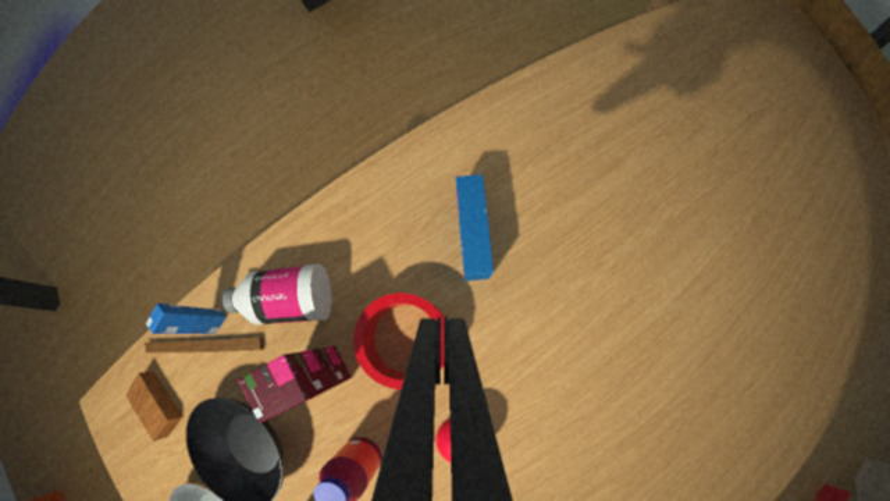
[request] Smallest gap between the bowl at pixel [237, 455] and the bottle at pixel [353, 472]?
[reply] About 5.4 cm
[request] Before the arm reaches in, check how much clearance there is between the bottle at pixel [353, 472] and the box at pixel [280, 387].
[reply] About 6.3 cm
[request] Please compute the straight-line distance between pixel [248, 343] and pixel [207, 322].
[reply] About 5.8 cm
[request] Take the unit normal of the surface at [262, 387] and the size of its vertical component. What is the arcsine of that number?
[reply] About 90 degrees
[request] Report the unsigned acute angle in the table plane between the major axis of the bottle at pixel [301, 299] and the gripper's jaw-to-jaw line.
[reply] About 7 degrees
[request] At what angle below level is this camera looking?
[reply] About 79 degrees
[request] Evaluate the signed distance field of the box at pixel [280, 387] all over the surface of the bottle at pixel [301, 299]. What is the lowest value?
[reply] About 2.9 cm
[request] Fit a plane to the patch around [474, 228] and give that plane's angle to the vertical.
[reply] About 90 degrees
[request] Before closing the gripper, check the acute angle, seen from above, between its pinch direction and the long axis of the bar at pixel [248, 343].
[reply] About 8 degrees
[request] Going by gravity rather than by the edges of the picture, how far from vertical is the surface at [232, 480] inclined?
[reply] About 34 degrees
